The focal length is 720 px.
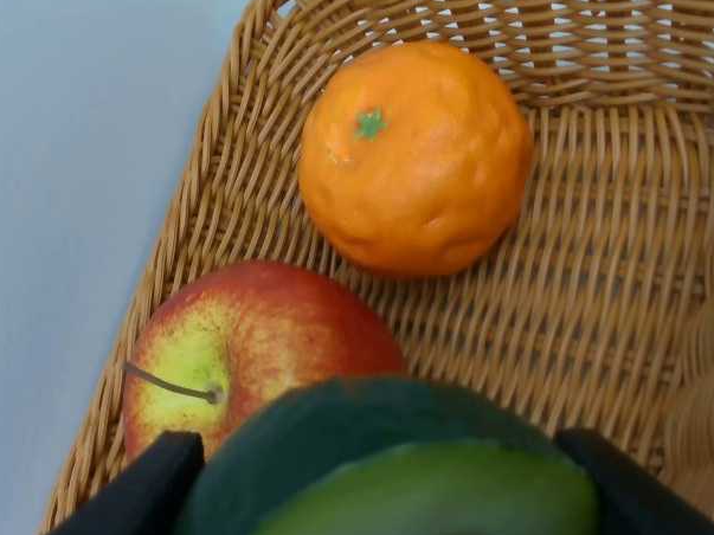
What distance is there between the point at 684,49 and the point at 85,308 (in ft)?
0.64

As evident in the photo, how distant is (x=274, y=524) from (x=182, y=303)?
119 millimetres

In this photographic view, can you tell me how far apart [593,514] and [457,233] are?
0.10 metres

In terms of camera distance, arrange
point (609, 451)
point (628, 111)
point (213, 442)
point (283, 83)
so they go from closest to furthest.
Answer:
1. point (609, 451)
2. point (213, 442)
3. point (628, 111)
4. point (283, 83)

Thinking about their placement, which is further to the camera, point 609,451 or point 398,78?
point 398,78

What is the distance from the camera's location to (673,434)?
0.18m

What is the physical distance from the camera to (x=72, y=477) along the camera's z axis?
21.3 centimetres

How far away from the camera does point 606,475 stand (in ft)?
0.30

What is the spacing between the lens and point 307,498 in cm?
7.6

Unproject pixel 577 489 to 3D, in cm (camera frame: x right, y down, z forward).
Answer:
(2.7, 2.7, 8.9)

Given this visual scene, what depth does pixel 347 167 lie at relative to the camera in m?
0.19

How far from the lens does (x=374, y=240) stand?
0.19 m

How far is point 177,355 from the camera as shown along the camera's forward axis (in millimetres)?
182

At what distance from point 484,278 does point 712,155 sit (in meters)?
0.07

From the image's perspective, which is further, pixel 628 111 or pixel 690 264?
pixel 628 111

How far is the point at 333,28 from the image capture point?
24.0 centimetres

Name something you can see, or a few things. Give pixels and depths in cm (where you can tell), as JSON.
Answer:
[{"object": "basket floor", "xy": [592, 227], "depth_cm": 20.8}, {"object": "orange tangerine", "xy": [415, 156], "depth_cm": 18.1}, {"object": "halved avocado", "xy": [366, 440]}, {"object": "red apple", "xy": [248, 347], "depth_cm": 17.0}]

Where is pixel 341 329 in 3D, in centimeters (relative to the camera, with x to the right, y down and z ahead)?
(-0.4, 1.5, 17.2)
